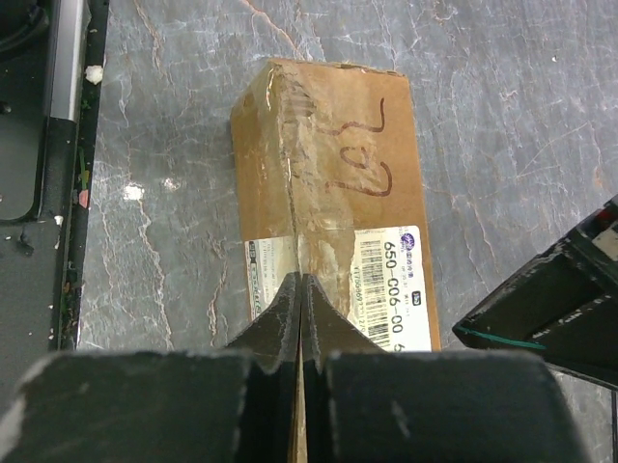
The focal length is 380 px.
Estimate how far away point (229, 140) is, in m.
0.217
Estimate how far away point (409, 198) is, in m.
0.175
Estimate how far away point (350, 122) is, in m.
0.166
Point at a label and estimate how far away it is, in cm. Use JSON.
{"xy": [387, 279], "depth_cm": 16.7}
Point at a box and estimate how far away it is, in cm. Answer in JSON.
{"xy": [324, 139], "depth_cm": 16.0}
